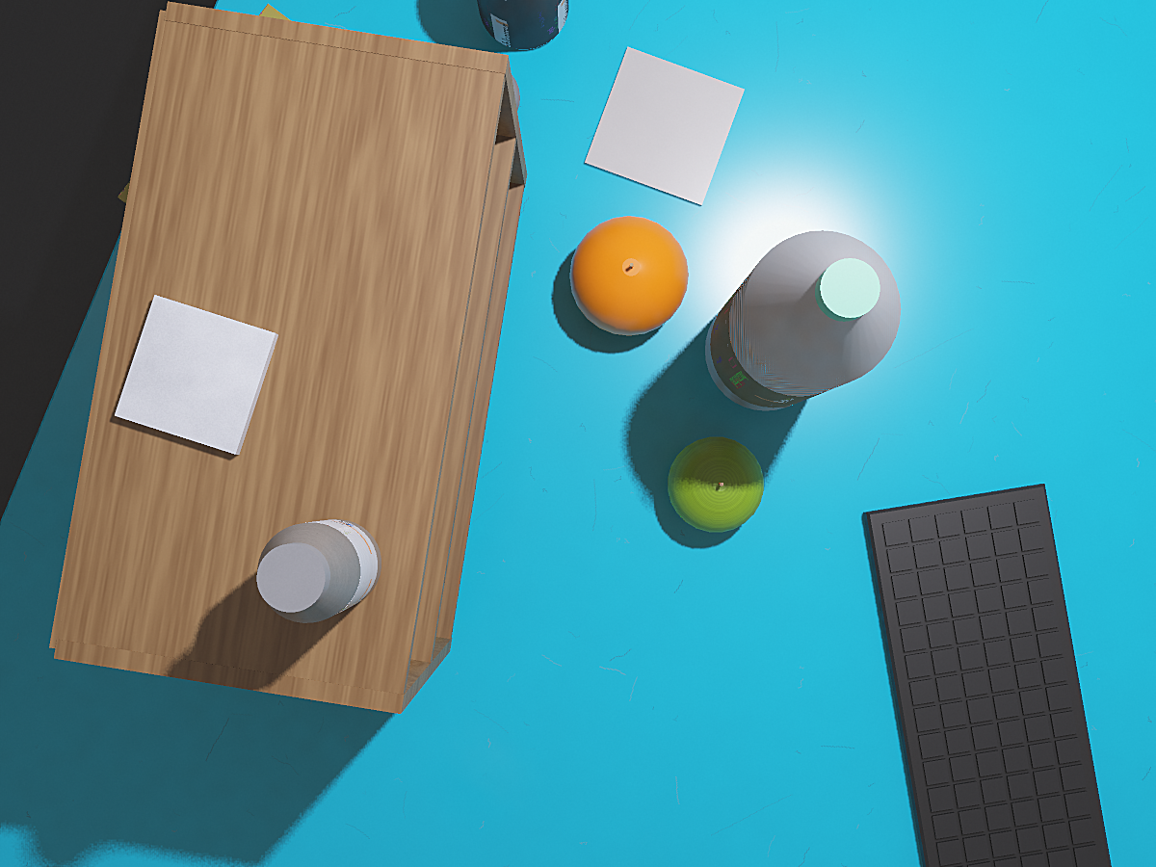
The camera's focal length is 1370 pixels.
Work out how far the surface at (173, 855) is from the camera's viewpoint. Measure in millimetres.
984 mm

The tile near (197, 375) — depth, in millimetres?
714 mm

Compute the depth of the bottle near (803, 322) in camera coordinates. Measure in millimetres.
724 mm

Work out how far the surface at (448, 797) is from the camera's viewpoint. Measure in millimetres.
986 mm

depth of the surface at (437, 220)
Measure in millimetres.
725 mm

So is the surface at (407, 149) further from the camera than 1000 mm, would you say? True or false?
false

